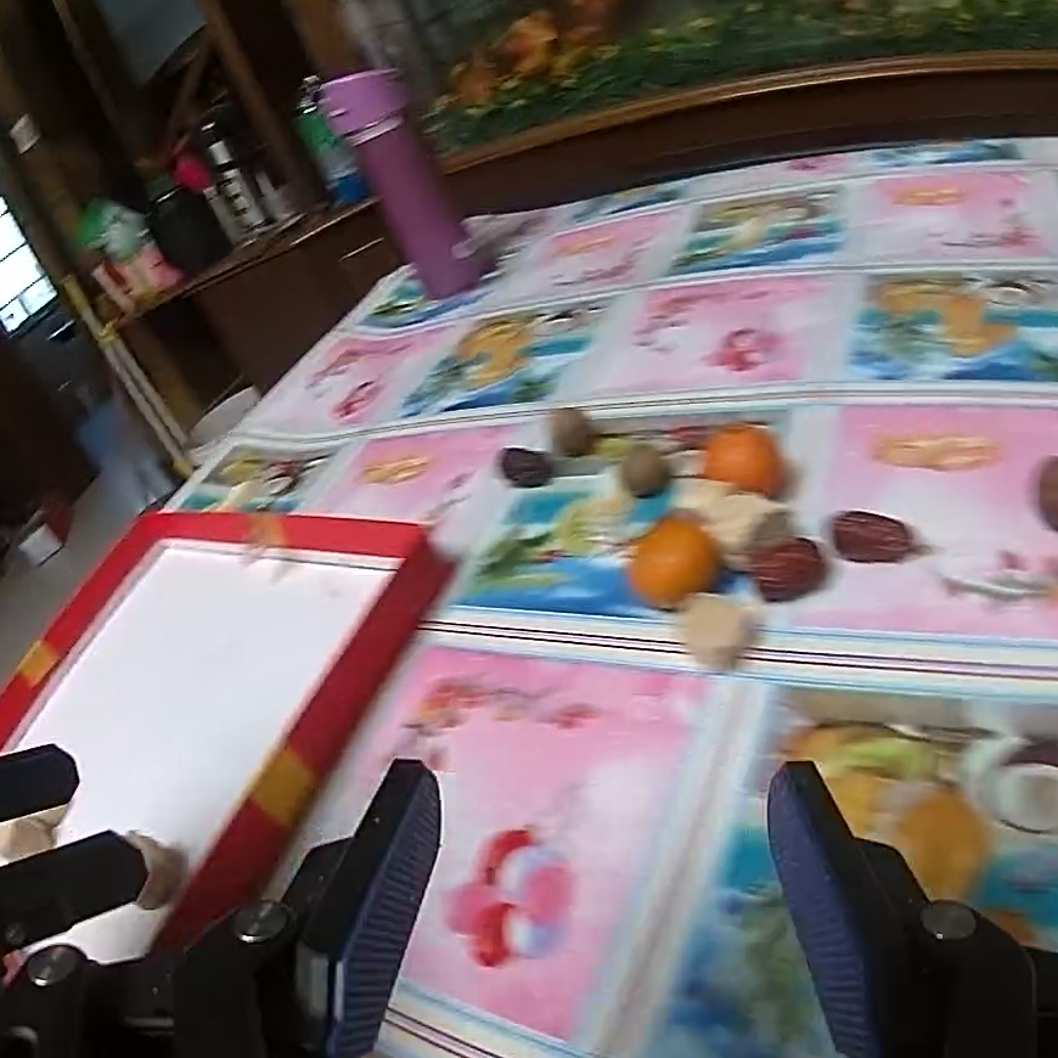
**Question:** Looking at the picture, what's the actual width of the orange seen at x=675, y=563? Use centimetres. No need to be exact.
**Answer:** 3

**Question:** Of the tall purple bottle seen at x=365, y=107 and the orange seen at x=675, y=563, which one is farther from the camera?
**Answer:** tall purple bottle

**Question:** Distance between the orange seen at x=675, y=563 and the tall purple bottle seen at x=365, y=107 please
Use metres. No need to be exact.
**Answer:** 0.49

